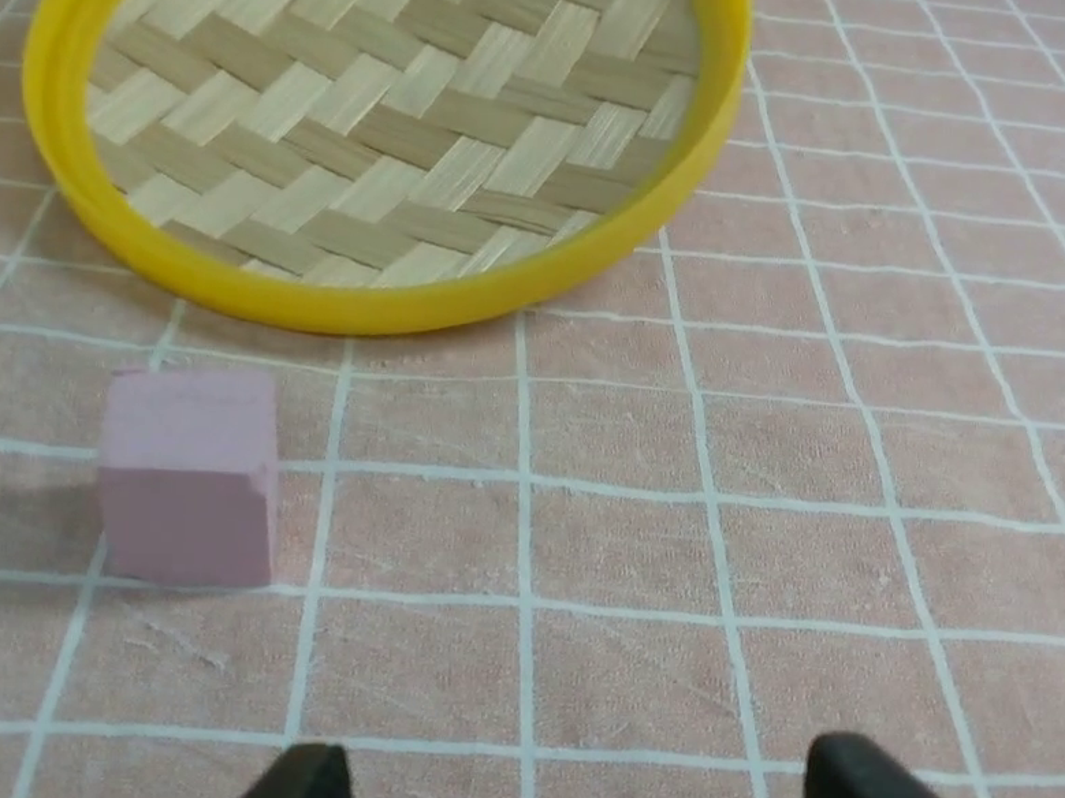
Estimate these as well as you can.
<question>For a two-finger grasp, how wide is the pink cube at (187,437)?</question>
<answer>3.6 cm.</answer>
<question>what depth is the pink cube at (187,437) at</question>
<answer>26.0 cm.</answer>
